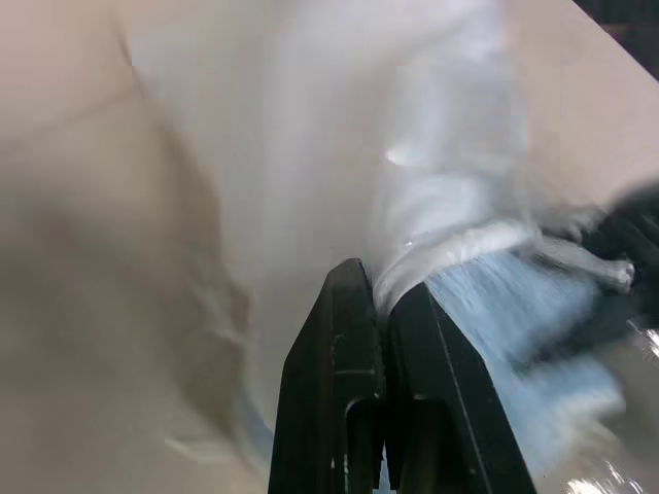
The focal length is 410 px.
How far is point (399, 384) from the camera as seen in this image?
62mm

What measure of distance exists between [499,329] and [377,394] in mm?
60

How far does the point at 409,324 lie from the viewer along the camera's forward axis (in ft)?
0.223

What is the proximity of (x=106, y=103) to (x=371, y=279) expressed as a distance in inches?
7.60

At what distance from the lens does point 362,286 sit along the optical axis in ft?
0.245

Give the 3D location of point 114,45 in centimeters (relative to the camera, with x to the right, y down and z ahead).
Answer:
(-11.8, -11.2, 22.2)

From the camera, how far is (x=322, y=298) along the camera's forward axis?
0.074 meters

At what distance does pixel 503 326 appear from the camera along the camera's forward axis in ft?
0.345

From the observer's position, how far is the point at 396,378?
63 millimetres

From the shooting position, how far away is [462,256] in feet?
0.295

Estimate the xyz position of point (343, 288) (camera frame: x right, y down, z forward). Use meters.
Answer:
(0.003, 0.007, 0.074)

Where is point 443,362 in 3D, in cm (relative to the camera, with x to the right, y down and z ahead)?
(1.7, 1.7, 6.2)

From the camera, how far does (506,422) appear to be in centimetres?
5.7

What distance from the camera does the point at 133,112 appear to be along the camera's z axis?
20.8 centimetres
